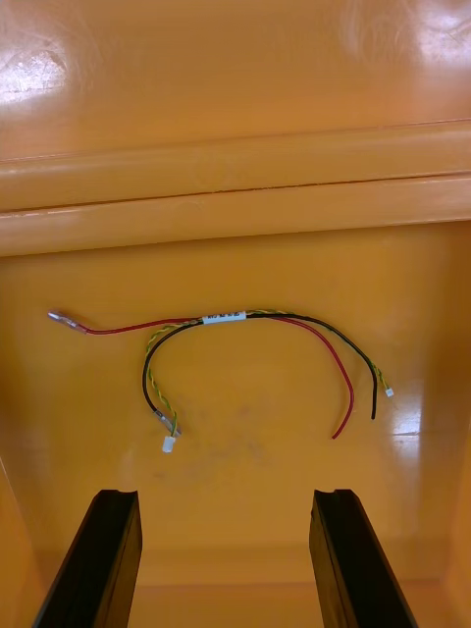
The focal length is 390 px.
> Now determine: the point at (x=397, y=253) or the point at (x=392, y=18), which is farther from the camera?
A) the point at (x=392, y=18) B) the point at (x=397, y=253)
B
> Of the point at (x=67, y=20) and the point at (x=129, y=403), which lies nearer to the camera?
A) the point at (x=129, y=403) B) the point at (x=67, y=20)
B
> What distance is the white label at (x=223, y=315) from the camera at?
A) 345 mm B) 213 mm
B
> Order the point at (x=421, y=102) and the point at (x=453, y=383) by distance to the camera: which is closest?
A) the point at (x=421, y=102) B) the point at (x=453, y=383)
A
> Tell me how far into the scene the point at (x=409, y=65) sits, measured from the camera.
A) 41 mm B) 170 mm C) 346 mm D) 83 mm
B
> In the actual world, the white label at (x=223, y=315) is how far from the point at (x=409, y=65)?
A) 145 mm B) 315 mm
A
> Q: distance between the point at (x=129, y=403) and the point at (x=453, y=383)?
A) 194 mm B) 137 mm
A
